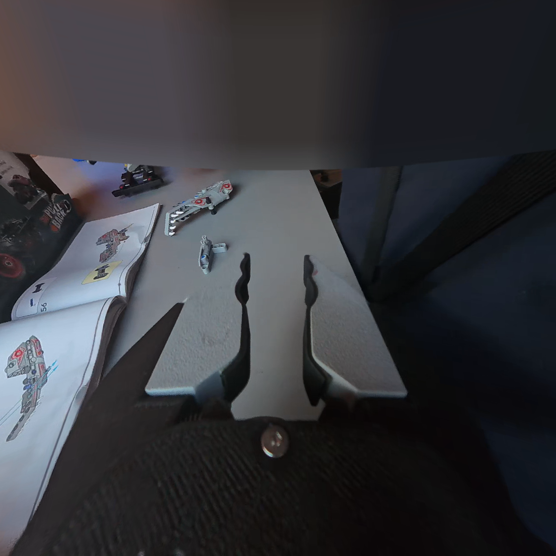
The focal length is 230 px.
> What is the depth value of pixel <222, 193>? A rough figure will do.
33 cm
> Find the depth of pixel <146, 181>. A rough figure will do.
40 cm
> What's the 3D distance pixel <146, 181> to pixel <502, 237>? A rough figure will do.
47 cm
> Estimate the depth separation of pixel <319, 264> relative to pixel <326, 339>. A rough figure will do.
4 cm
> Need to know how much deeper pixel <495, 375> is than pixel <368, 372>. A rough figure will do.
7 cm
